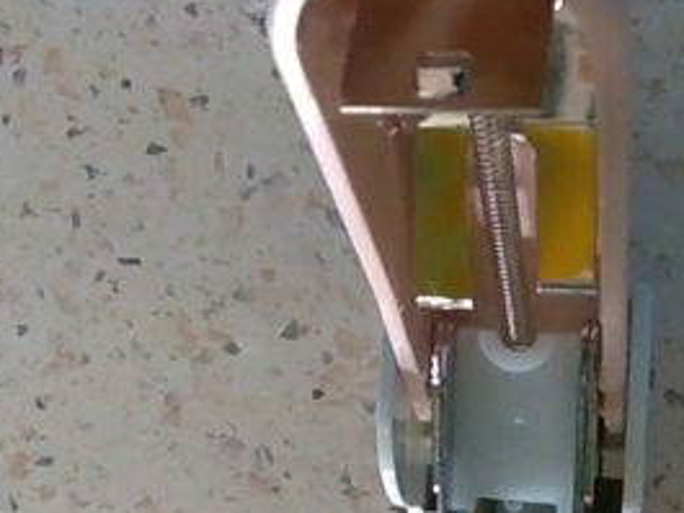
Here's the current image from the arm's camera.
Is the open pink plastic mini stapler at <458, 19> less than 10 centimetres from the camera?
yes
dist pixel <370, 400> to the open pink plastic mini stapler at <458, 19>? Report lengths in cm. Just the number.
7.2
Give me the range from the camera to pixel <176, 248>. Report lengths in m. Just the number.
0.135
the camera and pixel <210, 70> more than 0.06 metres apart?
yes
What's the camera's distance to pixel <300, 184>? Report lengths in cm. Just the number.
13.0
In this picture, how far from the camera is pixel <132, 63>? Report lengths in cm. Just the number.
13.6
